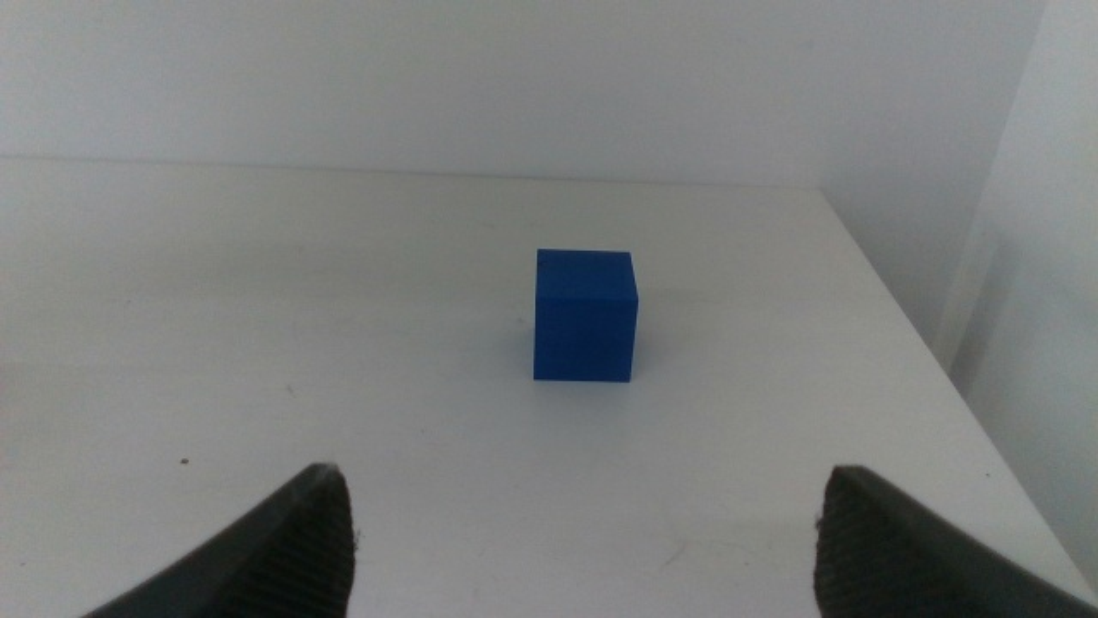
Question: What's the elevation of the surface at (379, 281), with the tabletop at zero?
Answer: 0.000 m

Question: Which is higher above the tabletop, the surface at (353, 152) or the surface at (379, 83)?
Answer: the surface at (379, 83)

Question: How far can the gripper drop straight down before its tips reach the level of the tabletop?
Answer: 0.149 m

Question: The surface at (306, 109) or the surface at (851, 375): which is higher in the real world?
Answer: the surface at (306, 109)

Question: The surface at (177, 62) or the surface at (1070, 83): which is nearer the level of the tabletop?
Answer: the surface at (177, 62)

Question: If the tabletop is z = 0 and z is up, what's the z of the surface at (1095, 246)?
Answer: 0.027 m

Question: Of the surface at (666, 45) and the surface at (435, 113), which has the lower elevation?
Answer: the surface at (435, 113)

